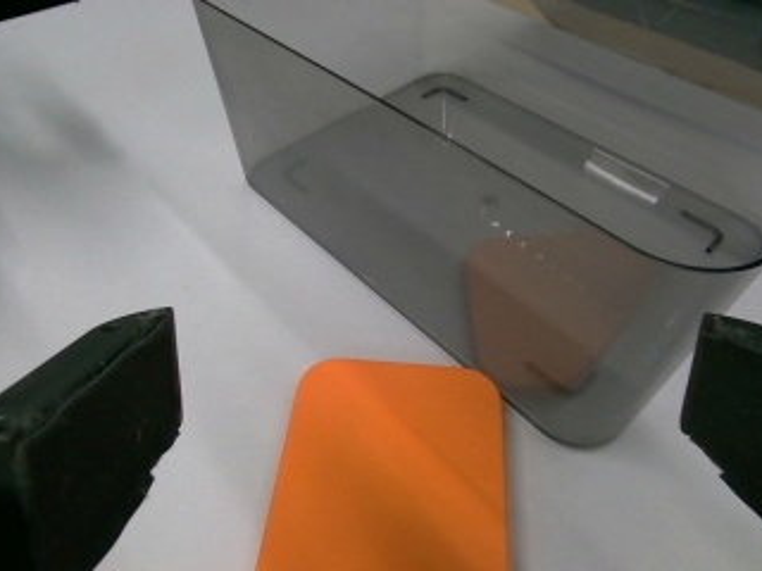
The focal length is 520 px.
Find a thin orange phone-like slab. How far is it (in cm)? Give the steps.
Position in the image: (391, 503)
Edges: (282, 465), (503, 465)
Apparent size = 503 − 282 = 221 px
True size ≈ 7.3 cm
Depth = focal length × true size / apparent size = 520 × 7.3 / 221 = 17.2 cm
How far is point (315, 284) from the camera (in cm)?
23.5
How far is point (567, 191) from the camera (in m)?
0.268
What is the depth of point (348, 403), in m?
0.184
